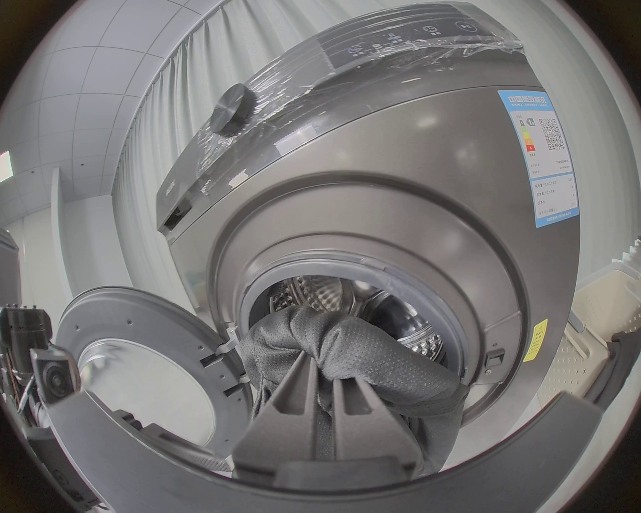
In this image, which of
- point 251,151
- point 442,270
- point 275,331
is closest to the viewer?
point 275,331

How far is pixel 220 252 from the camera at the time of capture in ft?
0.723

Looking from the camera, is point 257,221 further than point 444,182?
Yes

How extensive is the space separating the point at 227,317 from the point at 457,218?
0.338 meters

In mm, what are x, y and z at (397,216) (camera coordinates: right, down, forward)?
(60, -30, 127)

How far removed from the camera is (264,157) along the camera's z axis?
145 millimetres

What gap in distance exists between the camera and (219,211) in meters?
0.190

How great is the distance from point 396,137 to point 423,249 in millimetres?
89

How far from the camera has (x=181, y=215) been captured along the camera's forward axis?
235mm

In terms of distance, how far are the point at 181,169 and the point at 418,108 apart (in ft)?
1.003

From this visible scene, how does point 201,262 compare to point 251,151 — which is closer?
point 251,151

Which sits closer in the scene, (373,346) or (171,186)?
(373,346)

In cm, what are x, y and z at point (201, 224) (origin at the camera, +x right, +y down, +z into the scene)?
(-16.8, -4.4, 21.3)

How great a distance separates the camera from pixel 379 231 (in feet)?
0.453

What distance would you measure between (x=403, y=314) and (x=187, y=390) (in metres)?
0.537

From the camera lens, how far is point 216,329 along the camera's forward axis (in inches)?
11.16

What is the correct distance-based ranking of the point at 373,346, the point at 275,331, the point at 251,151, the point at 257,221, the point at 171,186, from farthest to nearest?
the point at 171,186, the point at 257,221, the point at 251,151, the point at 275,331, the point at 373,346

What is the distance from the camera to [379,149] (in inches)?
4.41

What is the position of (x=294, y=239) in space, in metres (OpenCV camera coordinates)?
(-0.027, -0.016, 0.174)

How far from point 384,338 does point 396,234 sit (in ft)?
0.293

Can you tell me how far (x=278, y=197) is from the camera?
16.0 centimetres

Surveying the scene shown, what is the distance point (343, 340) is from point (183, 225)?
30.2 cm

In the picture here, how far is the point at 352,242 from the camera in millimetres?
151
